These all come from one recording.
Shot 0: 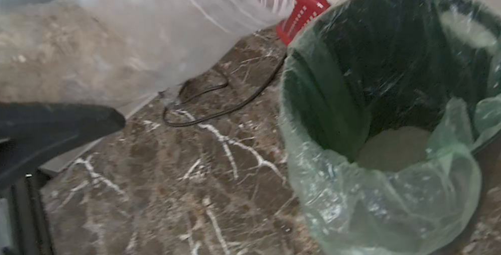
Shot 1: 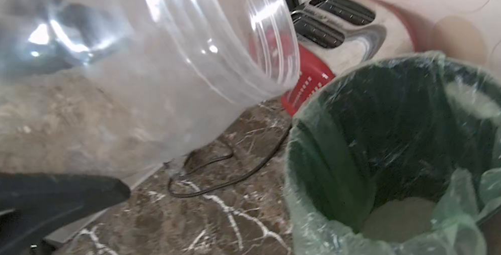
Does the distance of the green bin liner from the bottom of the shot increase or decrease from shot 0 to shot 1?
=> Decrease.
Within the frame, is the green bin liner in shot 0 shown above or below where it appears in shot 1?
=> Above.
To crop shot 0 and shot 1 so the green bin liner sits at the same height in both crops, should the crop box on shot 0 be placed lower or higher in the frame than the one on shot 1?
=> Higher.
